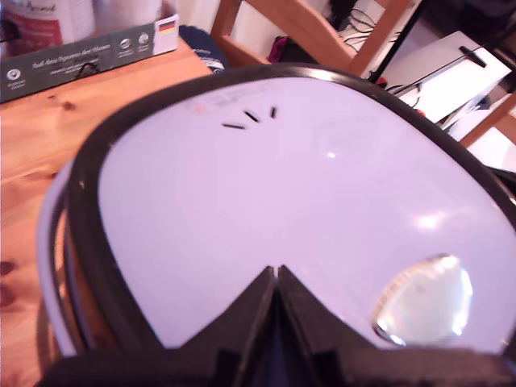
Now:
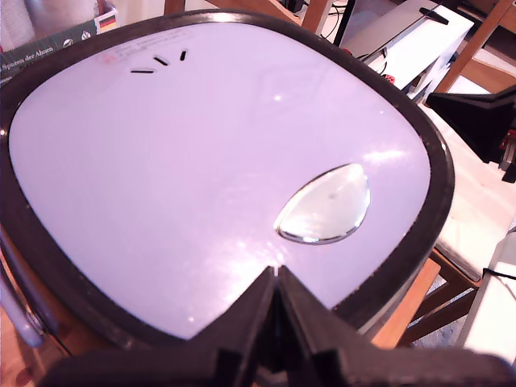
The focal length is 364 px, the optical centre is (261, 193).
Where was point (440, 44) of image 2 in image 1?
[474, 87]
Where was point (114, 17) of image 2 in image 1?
[173, 22]
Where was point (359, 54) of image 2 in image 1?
[395, 83]
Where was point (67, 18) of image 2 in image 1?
[129, 18]
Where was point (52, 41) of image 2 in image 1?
[110, 39]
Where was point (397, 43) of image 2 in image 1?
[433, 79]
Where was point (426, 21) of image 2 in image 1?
[465, 61]
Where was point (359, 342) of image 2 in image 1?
on the gripper
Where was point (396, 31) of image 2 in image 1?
[433, 66]
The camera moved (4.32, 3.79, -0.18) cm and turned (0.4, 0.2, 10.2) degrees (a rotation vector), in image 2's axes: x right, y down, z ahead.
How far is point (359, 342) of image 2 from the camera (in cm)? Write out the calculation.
Match in image 1: it moves with the camera, so can't triangulate
Depth ≈ 8.0 cm
